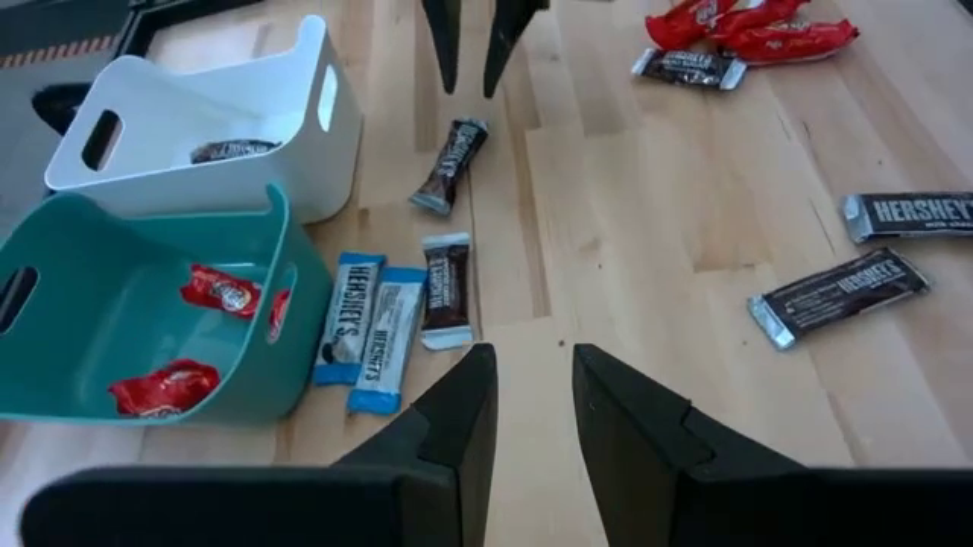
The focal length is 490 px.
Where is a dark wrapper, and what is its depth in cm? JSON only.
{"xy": [873, 280], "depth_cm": 25.7}
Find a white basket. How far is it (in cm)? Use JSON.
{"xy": [275, 99], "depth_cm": 42.1}
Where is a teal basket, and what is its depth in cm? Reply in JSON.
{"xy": [99, 325], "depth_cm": 35.4}
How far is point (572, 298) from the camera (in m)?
0.300
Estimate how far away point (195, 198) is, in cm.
32.4
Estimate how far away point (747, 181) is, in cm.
31.4
